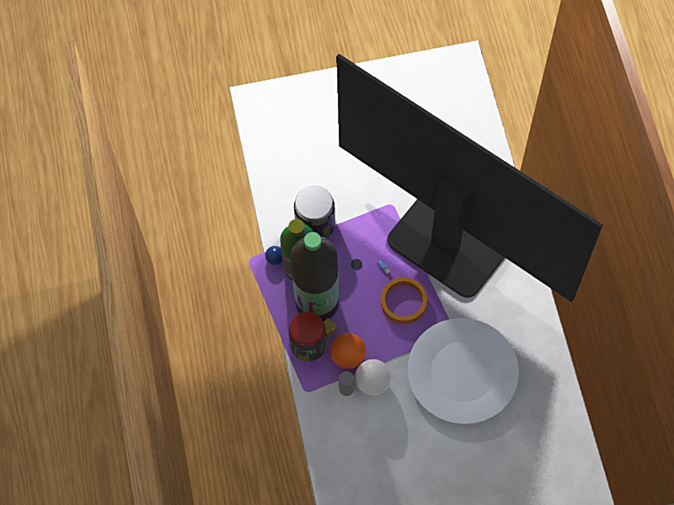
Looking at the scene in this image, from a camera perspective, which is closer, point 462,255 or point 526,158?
point 462,255

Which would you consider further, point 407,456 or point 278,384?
point 278,384

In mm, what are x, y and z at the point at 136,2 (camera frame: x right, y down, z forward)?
(-598, -749, 4110)

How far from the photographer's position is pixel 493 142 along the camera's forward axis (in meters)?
2.915

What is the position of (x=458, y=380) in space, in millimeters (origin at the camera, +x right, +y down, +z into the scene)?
(239, 252, 2700)

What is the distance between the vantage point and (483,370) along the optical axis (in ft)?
8.884

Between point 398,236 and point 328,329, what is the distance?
254mm

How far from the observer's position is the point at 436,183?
2629 mm

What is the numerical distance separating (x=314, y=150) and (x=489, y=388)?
635 mm

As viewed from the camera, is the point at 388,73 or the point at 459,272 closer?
the point at 459,272

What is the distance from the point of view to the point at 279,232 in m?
2.839

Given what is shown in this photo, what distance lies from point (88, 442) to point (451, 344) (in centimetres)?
125.2

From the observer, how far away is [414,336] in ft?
8.999

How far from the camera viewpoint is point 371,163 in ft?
9.041

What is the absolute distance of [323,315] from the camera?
8.940 feet

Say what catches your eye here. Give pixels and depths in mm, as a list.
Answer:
- jar (307, 337): 2638 mm

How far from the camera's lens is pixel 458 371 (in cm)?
270.8

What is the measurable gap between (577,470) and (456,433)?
0.241 metres
